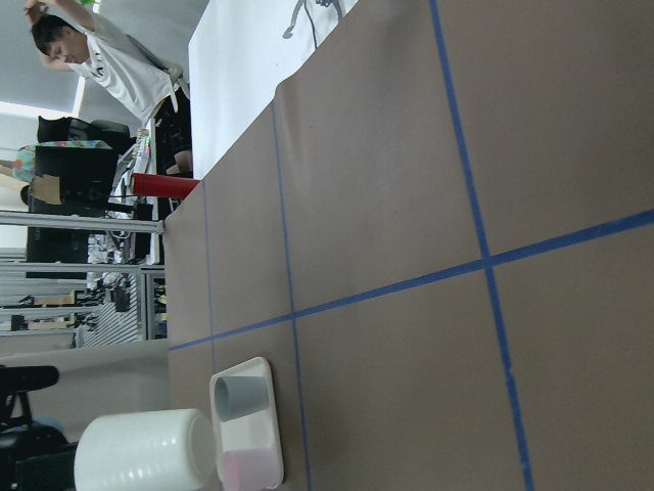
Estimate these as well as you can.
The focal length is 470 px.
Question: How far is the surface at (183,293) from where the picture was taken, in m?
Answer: Approx. 1.321 metres.

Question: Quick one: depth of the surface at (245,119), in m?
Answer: Approx. 1.244 metres.

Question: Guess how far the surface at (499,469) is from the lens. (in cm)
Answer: Approx. 43.9 centimetres.

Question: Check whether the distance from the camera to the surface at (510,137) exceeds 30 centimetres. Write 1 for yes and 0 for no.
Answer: 1

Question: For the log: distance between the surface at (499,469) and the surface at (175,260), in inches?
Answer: Approx. 45.4 inches.

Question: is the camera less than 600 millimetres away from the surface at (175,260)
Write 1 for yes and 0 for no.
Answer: 0

